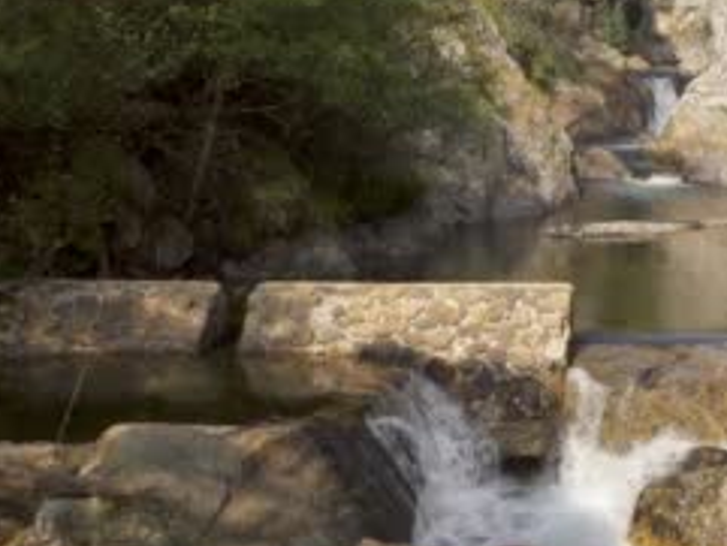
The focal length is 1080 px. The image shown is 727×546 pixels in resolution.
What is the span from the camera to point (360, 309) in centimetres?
1307

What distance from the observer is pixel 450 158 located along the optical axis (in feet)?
81.5

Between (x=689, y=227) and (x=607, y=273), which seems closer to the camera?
(x=607, y=273)

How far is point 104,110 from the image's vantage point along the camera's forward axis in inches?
606

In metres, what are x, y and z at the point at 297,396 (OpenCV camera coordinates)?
(-0.66, 1.27, 11.62)

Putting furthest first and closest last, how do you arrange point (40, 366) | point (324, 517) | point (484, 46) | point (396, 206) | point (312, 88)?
point (484, 46), point (396, 206), point (312, 88), point (40, 366), point (324, 517)

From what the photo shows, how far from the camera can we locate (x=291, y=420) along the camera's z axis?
1009 cm

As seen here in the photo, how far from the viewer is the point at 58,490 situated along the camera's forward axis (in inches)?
328

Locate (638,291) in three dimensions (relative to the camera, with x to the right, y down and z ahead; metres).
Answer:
(4.57, 0.31, 17.65)

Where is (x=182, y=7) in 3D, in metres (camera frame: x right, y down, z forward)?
(-2.49, -3.71, 15.28)

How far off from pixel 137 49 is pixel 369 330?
5421 millimetres

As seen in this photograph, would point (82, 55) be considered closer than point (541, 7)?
Yes

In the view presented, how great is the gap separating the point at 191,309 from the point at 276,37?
4843 mm

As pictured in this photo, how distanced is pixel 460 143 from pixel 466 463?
14987 millimetres

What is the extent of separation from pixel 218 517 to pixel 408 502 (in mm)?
2208

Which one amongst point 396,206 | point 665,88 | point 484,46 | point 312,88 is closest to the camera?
point 312,88

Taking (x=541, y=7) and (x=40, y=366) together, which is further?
(x=541, y=7)

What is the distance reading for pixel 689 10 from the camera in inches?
2847

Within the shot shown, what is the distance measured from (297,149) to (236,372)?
7804 millimetres

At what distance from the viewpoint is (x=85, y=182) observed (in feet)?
49.7

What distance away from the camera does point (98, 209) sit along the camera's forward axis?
15.3 meters

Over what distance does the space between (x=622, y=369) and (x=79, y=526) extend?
6.48 meters

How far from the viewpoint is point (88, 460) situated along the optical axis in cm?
906
